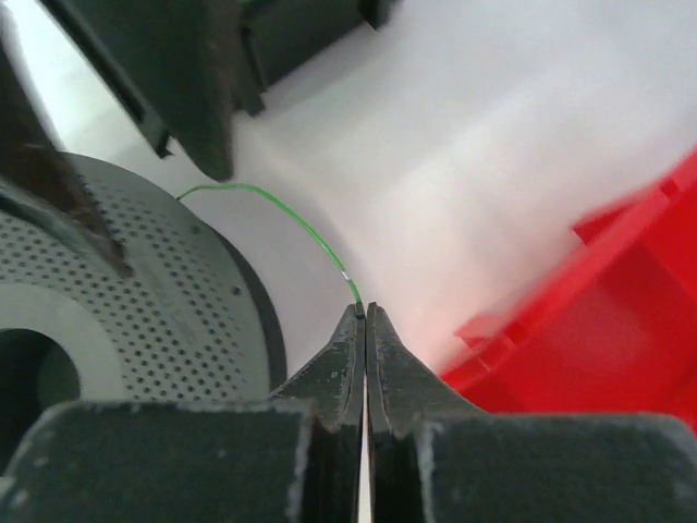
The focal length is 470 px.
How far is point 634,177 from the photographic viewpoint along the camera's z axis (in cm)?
26.8

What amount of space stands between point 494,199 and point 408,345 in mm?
96

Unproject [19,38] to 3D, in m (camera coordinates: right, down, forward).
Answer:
(-0.189, -0.128, 0.276)

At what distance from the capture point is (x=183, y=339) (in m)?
0.187

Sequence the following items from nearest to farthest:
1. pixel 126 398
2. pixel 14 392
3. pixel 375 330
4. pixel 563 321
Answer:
1. pixel 375 330
2. pixel 126 398
3. pixel 14 392
4. pixel 563 321

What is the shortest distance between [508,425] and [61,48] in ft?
1.075

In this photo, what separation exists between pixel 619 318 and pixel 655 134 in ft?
0.376

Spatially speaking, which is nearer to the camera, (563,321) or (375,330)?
(375,330)

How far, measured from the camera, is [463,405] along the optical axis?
75mm

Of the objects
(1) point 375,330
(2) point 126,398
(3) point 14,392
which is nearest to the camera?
(1) point 375,330

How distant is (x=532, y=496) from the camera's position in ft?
0.096

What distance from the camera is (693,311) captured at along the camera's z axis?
0.256 metres

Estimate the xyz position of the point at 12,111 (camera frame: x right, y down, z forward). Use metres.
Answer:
(-0.063, -0.028, 0.090)

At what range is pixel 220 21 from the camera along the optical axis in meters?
0.126

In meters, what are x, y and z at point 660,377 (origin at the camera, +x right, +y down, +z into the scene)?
(0.174, 0.065, 0.251)

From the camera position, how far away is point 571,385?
0.817 feet

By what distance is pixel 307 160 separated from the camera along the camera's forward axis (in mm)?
267

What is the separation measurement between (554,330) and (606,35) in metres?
0.186

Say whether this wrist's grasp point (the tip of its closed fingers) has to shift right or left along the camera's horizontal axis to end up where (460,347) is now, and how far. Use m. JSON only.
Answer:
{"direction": "right", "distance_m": 0.055}

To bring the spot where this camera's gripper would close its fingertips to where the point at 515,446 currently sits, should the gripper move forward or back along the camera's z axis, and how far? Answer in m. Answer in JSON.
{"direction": "back", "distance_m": 0.118}

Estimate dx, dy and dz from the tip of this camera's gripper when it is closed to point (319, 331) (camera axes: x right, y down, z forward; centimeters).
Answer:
(-2.1, 2.1, 10.4)

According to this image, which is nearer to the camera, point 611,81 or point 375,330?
point 375,330

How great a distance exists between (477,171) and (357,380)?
20.6 centimetres

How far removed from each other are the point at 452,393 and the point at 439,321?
0.177m

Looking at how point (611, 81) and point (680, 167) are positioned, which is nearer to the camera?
point (680, 167)

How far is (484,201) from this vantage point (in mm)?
264

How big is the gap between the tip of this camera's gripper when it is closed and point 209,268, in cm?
7.5
